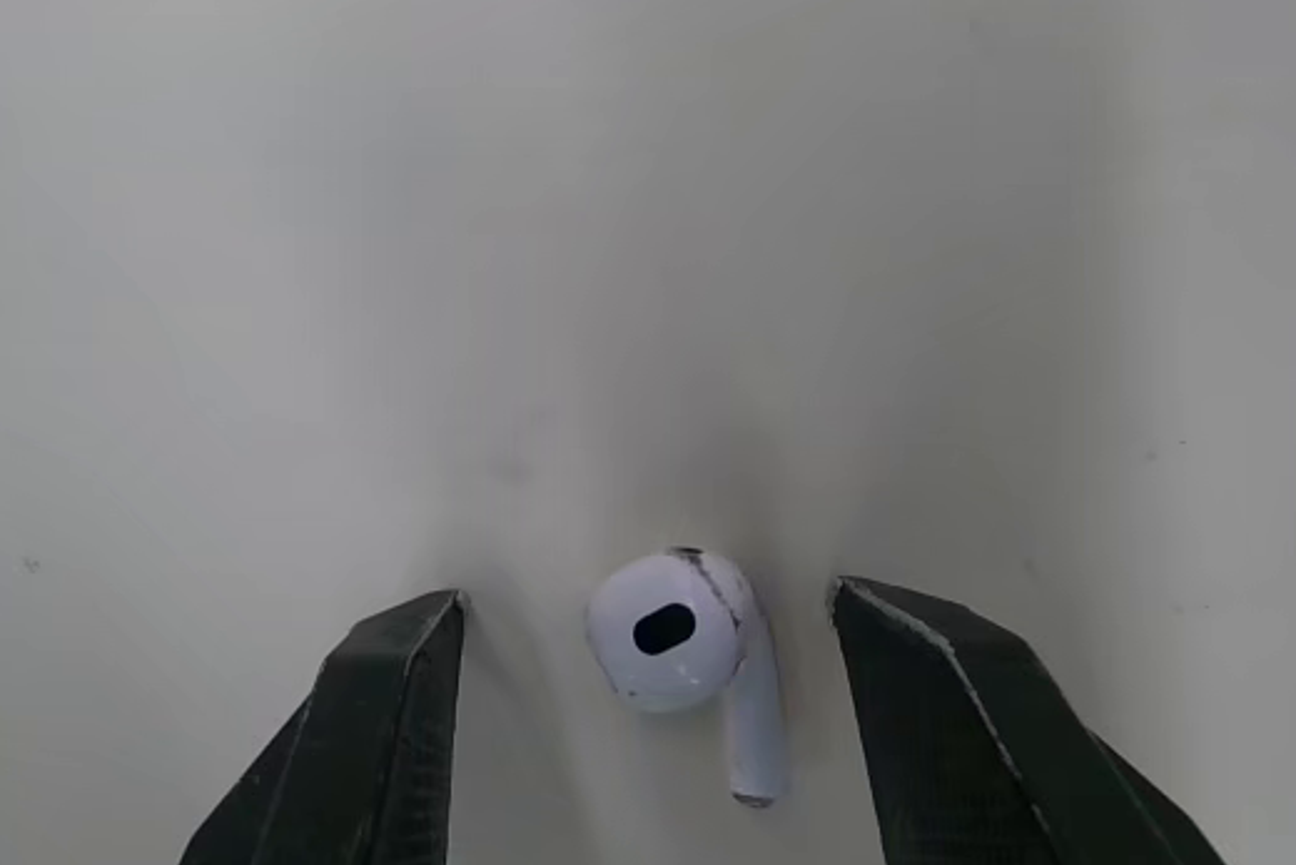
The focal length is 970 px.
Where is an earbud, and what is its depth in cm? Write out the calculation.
Position in the image: (679, 629)
Edges: (646, 710), (773, 647)
Apparent size = √((773 - 646)² + (710 - 647)²) = 142 px
True size ≈ 1.5 cm
Distance = focal length · true size / apparent size = 970 · 1.5 / 142 = 10.2 cm
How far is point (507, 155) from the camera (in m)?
0.093
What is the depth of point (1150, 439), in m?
0.097
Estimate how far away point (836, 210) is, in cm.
9.3
